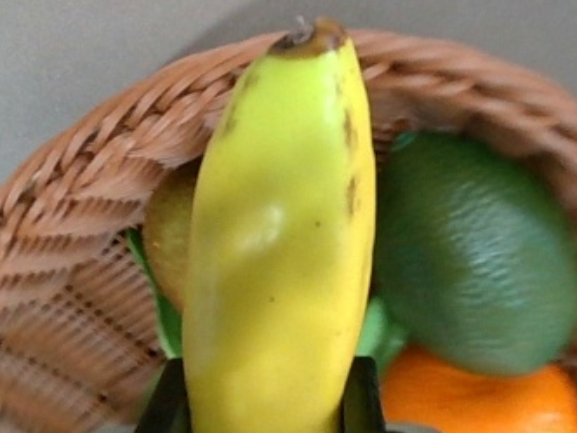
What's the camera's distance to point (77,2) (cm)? roughly 24.3 cm
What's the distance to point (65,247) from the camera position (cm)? roughly 24.4 cm
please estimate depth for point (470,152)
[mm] roughly 200 mm
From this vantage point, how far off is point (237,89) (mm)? roughly 127 mm
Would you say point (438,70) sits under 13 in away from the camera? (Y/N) Y
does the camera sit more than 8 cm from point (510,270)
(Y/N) Y
